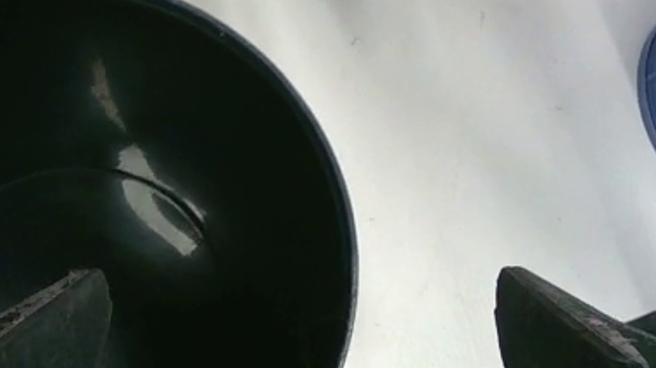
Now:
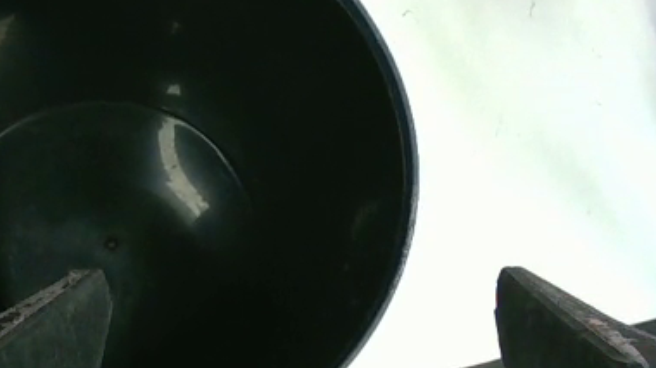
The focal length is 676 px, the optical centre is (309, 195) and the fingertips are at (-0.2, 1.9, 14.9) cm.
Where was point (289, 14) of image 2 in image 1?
[214, 82]
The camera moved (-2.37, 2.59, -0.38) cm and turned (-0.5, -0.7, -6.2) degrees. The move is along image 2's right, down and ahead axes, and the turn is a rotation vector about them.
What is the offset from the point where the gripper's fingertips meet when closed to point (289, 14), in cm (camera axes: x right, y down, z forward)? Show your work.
Match in image 1: (214, 82)
Lens distortion: small
With the camera's turn undone = (214, 82) rotated by (0.5, 0.7, 6.2) degrees = (235, 67)
Shift in x = 235 - 289 = -54 px
Pixels from centre = 235 - 309 = -74 px
Depth = (focal length * move right - pixels from centre * move ahead) / shift = (676 * (-2.37) - (-74) * (-0.38)) / (-54) = (-1602.12 - 28.12) / (-54) = -1630.24 / (-54) = 30.2 cm
Right of the camera = (x - centre x) * depth / focal length = (289 - 309) * 30.2 / 676 = -0.9 cm
Down from the camera = (y - centre y) * depth / focal length = (14 - 195) * 30.2 / 676 = -8.1 cm
From the fingertips = (right, down, depth) - fingertips = (-0.9, -8.1, 30.2) - (-0.2, 1.9, 14.9) = (-0.7, -10.0, 15.3) cm
Between the fingers? no
